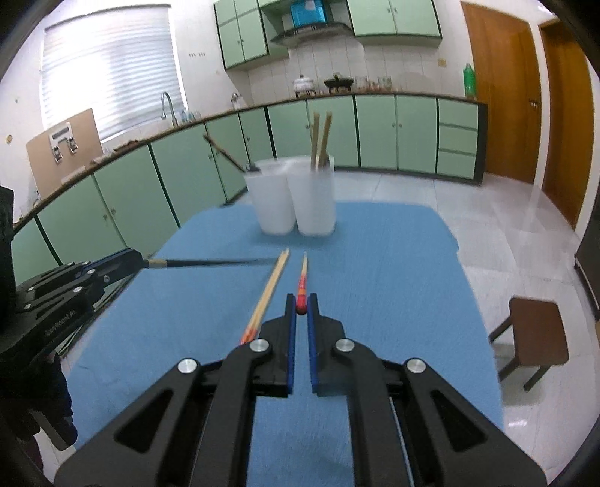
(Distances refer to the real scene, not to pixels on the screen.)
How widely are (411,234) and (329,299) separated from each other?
0.196 m

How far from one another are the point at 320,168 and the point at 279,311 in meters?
0.209

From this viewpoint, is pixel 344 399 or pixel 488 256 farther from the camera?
pixel 488 256

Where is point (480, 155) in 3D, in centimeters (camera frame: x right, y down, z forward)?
(152.4, -76.3, 140.1)

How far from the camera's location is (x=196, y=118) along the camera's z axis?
6.092ft

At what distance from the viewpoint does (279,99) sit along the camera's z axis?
95.20 inches

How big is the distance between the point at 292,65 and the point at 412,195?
203.2 centimetres

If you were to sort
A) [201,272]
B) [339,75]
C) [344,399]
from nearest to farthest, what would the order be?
[344,399] < [201,272] < [339,75]

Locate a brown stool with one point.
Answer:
[536, 339]

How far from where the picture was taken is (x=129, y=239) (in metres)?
1.147

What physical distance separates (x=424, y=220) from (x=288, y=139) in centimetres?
211.4

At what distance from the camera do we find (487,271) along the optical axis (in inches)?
33.49

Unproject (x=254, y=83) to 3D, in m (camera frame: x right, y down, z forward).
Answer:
(-0.598, -2.091, 2.388)

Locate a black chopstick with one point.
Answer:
[209,262]

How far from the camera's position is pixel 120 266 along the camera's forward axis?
0.133 metres

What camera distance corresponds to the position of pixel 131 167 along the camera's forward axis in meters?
1.059

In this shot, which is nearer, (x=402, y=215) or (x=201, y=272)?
(x=201, y=272)

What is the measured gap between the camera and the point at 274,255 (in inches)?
14.76

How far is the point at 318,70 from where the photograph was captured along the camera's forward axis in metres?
2.018
